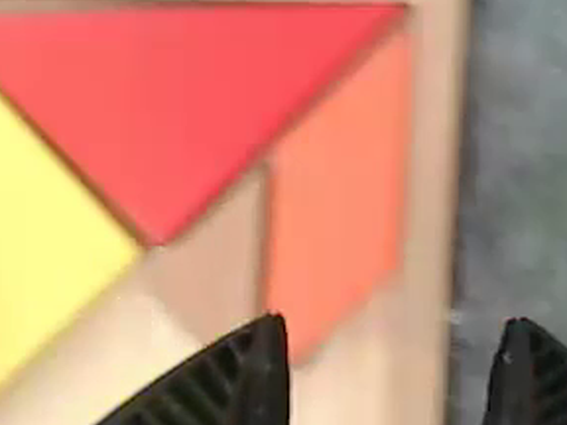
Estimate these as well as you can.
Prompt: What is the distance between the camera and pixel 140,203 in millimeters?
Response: Close to 195 mm.

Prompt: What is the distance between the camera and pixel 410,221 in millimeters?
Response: Close to 188 mm.

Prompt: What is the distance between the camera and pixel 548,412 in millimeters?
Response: Close to 106 mm.

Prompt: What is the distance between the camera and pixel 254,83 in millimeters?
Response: Close to 192 mm.

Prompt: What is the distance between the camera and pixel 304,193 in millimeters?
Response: Close to 192 mm.

